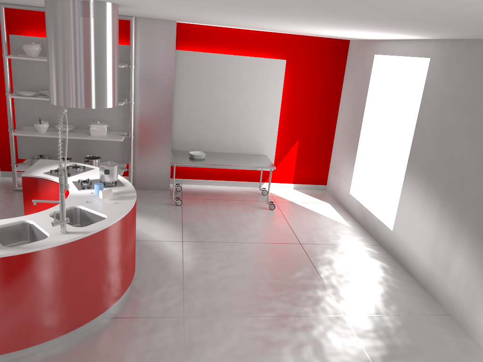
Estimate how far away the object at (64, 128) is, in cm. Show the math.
Endpoints: (55, 126), (74, 127)
True span: about 28.9 cm
Span in pixels = sqrt((74 - 55)^2 + (127 - 126)^2) = 19 px
Focal length: about 420 px
Distance = focal length * true span / span in pixels = 420 * 28.9 / 19 = 638.8 cm
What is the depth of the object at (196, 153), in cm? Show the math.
Endpoints: (189, 152), (205, 154)
True span: about 25.0 cm
Span in pixels = sqrt((205 - 189)^2 + (154 - 152)^2) = 16 px
Distance = focal length * true span / span in pixels = 420 * 25.0 / 16 = 656.2 cm
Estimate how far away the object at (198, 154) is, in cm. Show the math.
Endpoints: (189, 153), (205, 155)
True span: about 24.7 cm
Span in pixels = sqrt((205 - 189)^2 + (155 - 153)^2) = 16 px
Distance = focal length * true span / span in pixels = 420 * 24.7 / 16 = 648.4 cm
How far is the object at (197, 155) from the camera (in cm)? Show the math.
Endpoints: (189, 154), (205, 155)
True span: about 24.3 cm
Span in pixels = sqrt((205 - 189)^2 + (155 - 154)^2) = 16 px
Distance = focal length * true span / span in pixels = 420 * 24.3 / 16 = 637.9 cm
